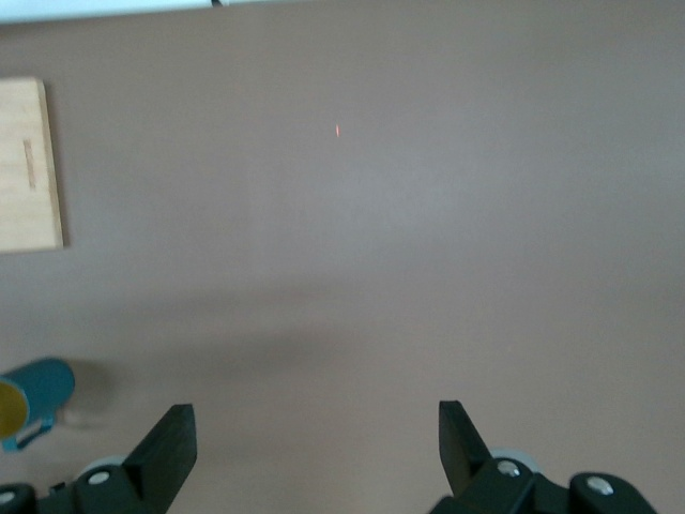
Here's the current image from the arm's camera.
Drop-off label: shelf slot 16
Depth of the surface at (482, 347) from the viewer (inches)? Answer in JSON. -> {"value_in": 24.5}
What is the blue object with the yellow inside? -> A mug.
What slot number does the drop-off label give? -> The drop-off label gives slot 16.
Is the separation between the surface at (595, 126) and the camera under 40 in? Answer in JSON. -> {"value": true}
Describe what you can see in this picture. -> Two black gripper fingers reach in from the bottom edge over a plain greyish-brown surface. A blue mug with a yellow inside lies on its side at the lower left, and a pale wooden piece with a slot-like mark is partly visible above it. Most of the surface is empty.
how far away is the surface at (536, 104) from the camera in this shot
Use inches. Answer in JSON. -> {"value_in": 23.6}
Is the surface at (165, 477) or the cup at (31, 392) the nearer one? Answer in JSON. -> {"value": "surface at (165, 477)"}
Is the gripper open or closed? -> It is open.
